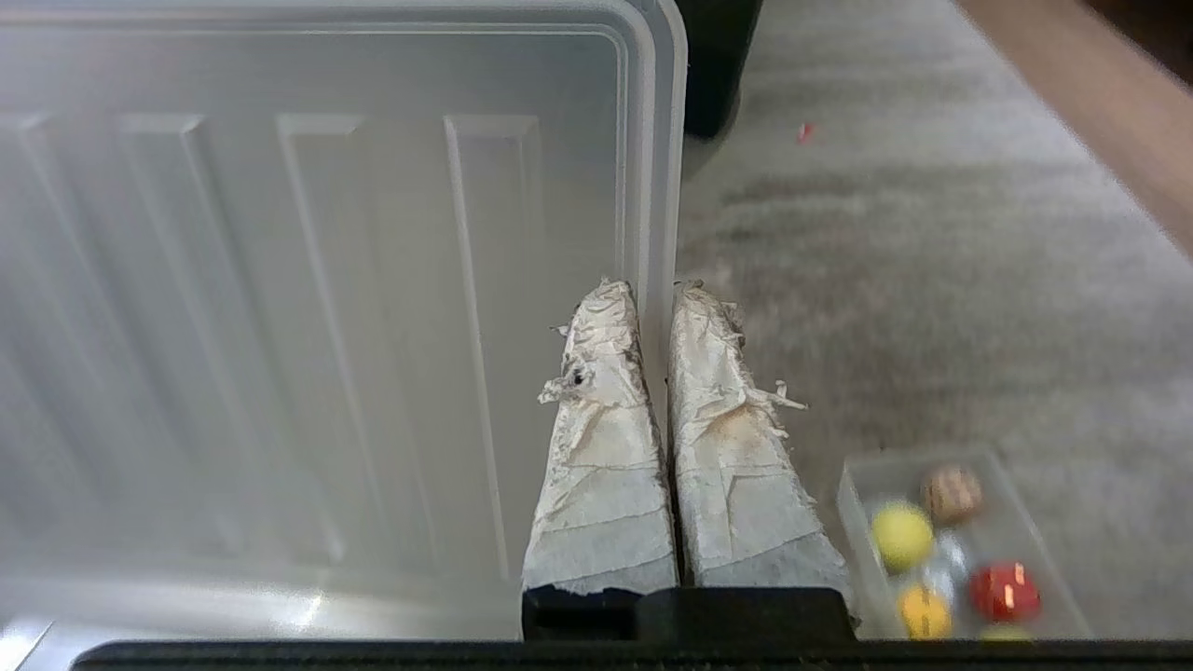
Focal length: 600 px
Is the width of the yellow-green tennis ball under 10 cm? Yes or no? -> Yes
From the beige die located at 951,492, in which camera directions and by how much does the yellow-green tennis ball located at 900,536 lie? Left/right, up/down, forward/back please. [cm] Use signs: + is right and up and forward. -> [-7.4, -4.0, -3.2]
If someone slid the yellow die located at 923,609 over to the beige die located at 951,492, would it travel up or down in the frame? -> up
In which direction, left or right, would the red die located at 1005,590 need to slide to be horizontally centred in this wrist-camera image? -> left
